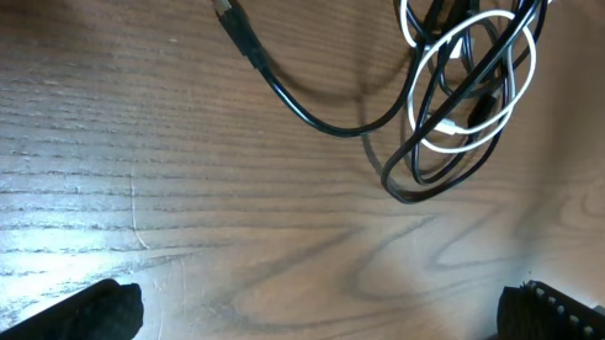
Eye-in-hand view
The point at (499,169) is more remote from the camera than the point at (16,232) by 19 centimeters.
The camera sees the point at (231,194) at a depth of 20 centimeters.
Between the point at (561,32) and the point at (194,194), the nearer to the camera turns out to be the point at (194,194).
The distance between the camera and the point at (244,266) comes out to 22 centimeters.
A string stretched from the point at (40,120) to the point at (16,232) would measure 4 centimeters.
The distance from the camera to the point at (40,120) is 14 centimeters.
